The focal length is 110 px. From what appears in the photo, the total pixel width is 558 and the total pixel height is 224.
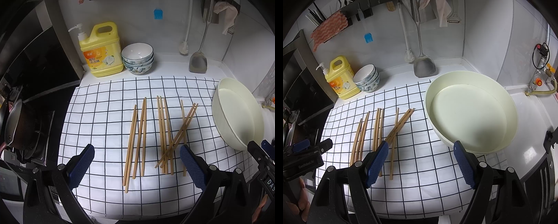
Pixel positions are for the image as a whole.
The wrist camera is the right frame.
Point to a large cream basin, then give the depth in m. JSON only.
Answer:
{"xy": [472, 113], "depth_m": 0.302}

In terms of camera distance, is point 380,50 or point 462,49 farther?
point 462,49

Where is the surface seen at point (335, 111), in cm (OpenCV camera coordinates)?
(-43.6, -2.9, 40.9)

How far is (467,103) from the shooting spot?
32.5 cm

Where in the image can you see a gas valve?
(539,83)

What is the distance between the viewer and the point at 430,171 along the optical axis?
24.8 cm

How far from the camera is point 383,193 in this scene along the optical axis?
0.222 metres

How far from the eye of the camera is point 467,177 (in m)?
0.071

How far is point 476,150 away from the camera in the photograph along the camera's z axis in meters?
0.239

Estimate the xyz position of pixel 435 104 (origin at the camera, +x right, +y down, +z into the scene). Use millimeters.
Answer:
(45, -40, 333)

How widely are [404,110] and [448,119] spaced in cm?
15.1

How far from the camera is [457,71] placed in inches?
13.12

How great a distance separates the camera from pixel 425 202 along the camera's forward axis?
0.200m

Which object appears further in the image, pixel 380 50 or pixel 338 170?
pixel 380 50

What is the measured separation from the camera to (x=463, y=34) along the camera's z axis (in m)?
0.366

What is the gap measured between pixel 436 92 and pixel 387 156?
255 mm

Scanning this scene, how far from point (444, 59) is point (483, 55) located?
208mm

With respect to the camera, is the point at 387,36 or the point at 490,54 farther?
the point at 387,36

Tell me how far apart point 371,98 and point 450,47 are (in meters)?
0.446
